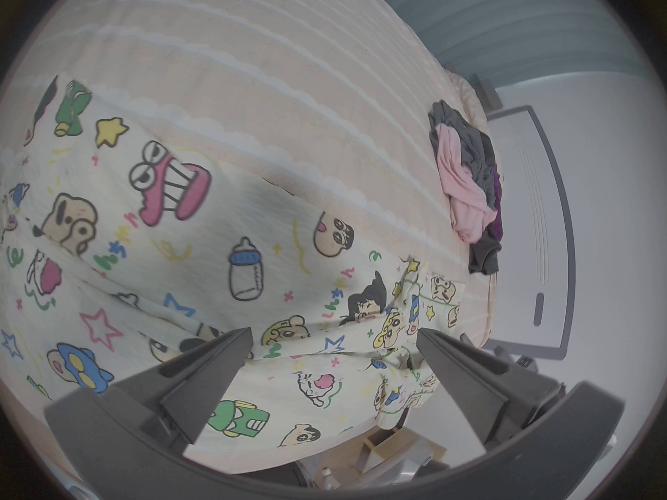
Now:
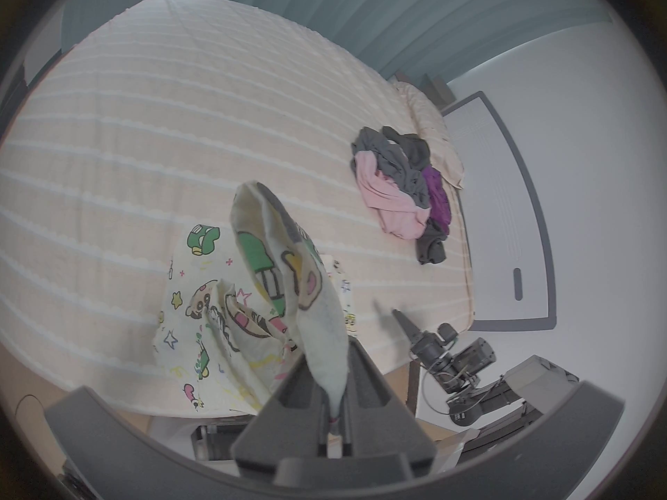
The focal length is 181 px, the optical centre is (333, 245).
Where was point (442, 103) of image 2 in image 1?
[489, 107]
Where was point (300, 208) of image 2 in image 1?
[388, 167]
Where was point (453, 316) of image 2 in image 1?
[476, 332]
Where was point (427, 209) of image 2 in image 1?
[495, 213]
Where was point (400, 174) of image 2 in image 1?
[477, 164]
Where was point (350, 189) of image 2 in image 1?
[431, 165]
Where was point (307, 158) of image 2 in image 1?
[393, 107]
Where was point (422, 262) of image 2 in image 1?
[471, 270]
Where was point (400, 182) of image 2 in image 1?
[475, 173]
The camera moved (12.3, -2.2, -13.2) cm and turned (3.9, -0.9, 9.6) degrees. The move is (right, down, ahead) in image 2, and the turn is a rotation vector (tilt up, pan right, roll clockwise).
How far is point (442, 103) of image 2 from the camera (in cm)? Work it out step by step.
Match in image 1: (489, 107)
Lens distortion: too large to triangulate
Depth by eye ≈ 101.7 cm
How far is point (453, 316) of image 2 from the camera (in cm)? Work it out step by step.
Match in image 1: (476, 332)
Lens distortion: too large to triangulate
Depth by eye ≈ 68.5 cm
